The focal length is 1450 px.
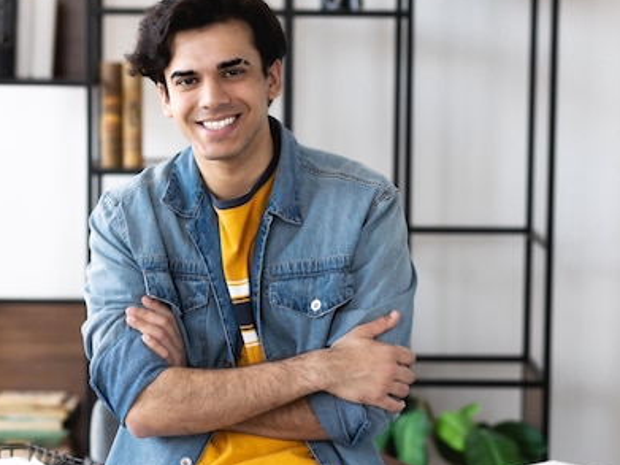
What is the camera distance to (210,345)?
2406mm

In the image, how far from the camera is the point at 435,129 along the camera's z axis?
181 inches

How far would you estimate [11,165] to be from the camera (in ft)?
15.0

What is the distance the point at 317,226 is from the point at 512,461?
1.89 m

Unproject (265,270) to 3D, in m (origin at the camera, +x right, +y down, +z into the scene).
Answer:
(-0.07, 0.06, 2.40)

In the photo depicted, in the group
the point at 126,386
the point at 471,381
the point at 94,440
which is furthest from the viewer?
the point at 471,381

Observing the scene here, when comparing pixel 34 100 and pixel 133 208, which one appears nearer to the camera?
pixel 133 208

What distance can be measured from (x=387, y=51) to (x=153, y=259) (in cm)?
232

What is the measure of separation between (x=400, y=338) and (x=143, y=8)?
240 cm

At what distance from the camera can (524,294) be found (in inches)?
183

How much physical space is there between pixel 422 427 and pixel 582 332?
76 cm

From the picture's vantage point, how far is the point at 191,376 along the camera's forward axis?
2.29 meters

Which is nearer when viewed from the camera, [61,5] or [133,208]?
[133,208]

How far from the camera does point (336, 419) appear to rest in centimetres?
229

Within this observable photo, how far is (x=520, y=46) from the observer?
4570mm

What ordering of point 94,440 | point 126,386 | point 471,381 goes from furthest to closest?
1. point 471,381
2. point 94,440
3. point 126,386

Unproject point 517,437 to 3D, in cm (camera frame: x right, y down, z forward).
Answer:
(62, 61, 434)

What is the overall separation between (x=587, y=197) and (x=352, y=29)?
907mm

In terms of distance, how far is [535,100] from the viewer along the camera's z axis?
4540 millimetres

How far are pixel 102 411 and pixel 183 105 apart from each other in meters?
0.78

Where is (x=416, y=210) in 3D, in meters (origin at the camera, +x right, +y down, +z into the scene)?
(0.34, -0.07, 4.64)

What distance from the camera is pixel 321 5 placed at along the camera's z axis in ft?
14.3
